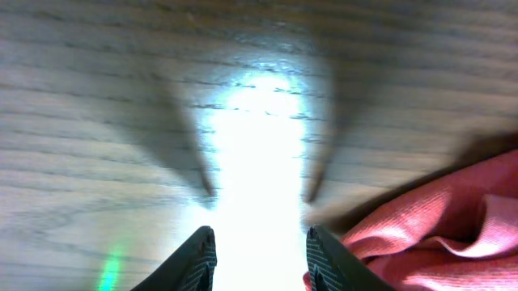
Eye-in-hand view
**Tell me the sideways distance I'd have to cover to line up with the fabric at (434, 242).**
I'd say 66 mm right.

